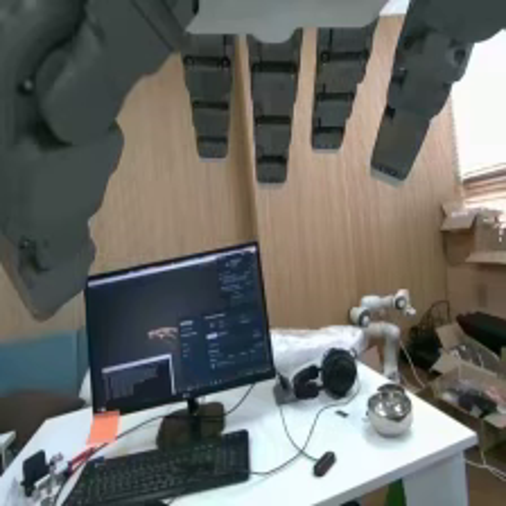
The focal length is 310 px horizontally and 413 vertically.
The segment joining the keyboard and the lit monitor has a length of 27.9 centimeters.
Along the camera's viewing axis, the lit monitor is 93.4 centimeters out.
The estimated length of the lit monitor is 53.3 centimeters.
